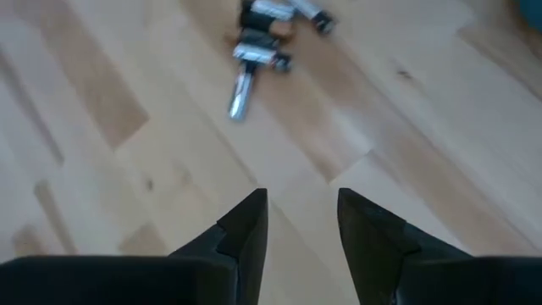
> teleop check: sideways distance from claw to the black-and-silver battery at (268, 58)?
1.7 cm left
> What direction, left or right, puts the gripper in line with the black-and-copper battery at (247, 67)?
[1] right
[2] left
[2] left
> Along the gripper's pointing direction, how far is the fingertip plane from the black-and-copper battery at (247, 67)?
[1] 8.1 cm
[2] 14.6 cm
[2] 14.6 cm
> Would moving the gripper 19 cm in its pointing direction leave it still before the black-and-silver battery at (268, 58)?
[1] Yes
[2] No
[2] No
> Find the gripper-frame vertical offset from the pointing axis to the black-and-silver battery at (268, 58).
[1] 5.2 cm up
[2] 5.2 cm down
[1] 5.2 cm up
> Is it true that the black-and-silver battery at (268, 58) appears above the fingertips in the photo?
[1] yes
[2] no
[1] yes
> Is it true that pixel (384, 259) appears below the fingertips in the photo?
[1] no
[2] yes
[2] yes
